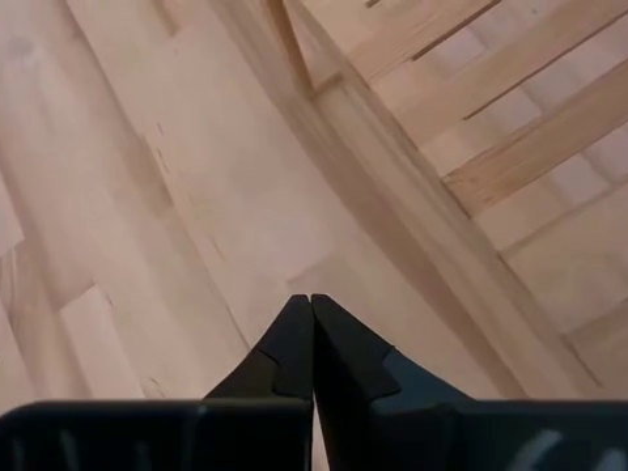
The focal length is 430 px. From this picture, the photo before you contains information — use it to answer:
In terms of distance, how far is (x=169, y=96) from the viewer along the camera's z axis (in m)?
0.351

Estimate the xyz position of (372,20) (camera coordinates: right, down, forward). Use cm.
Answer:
(1.9, -7.1, 14.2)

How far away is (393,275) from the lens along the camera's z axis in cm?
28.9

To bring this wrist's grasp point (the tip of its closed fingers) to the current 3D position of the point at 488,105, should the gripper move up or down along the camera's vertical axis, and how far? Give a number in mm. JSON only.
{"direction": "up", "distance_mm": 58}

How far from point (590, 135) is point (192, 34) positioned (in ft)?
1.089

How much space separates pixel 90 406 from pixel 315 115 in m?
0.309

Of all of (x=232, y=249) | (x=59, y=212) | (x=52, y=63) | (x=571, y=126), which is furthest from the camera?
(x=52, y=63)

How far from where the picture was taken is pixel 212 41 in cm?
35.3

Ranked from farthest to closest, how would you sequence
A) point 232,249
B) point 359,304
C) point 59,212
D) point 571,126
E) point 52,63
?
1. point 52,63
2. point 59,212
3. point 232,249
4. point 359,304
5. point 571,126

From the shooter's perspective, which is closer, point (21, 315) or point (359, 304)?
point (359, 304)

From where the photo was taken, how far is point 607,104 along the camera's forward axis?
12.4 centimetres

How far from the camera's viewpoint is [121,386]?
1.012 feet

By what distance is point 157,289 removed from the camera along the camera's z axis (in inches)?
12.55

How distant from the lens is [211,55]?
0.351m

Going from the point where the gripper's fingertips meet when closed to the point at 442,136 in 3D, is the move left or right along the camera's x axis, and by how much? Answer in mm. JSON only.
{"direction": "right", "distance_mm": 39}

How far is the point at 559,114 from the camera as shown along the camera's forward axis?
12.6 cm

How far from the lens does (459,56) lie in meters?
0.134

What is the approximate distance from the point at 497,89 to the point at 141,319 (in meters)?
0.286

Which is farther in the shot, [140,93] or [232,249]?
[140,93]

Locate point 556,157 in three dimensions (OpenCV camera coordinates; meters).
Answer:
(0.067, -0.022, 0.123)

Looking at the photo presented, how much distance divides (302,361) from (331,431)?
0.075 feet

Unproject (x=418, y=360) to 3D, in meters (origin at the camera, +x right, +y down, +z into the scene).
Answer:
(0.066, 0.080, 0.276)

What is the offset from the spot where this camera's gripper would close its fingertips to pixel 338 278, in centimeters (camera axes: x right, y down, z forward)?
(1.6, 1.0, 18.6)

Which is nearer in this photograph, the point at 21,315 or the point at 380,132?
the point at 380,132

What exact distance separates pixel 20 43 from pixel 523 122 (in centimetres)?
47.6

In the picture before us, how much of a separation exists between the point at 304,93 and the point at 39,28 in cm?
29.2

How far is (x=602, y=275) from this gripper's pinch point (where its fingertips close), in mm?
75
